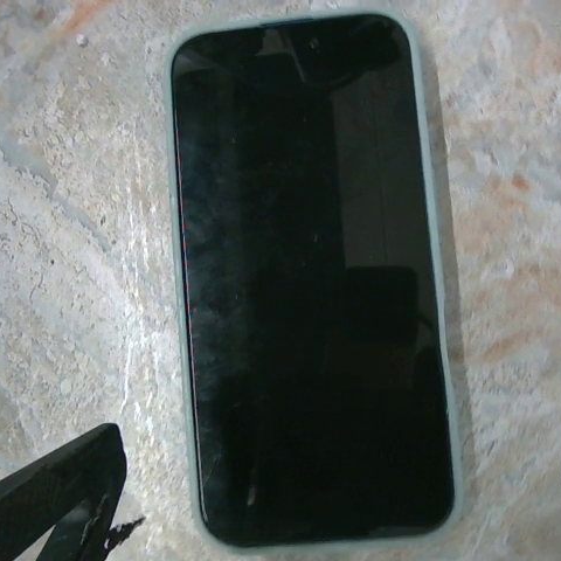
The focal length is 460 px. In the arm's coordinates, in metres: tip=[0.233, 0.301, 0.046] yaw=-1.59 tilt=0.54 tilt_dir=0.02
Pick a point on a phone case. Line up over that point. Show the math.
Phone case: pixel (376, 542)
Going straight down, the gripper lands at: (349, 414)
Error right in the picture: about 0.008 m
Error up in the picture: about -0.034 m
Picture right, in the arm's axes = (cos(yaw), sin(yaw)) = (cos(-1.59), sin(-1.59)) = (-0.019, -1.000)
Picture up, in the arm's axes = (-sin(yaw), cos(yaw)) = (1.000, -0.019)
Move = error right * picture right + error up * picture up = 0.008 * (-0.019, -1.000) + (-0.034) * (1.000, -0.019) = (-0.034, -0.007) m
Goal = tip + move = (0.233, 0.301) + (-0.034, -0.007) = (0.199, 0.294) m
Length of the move = sqrt((-0.034)^2 + (-0.007)^2) = 0.035 m
Lined up already (within 0.02 m)? 0.035 >= 0.02, so no
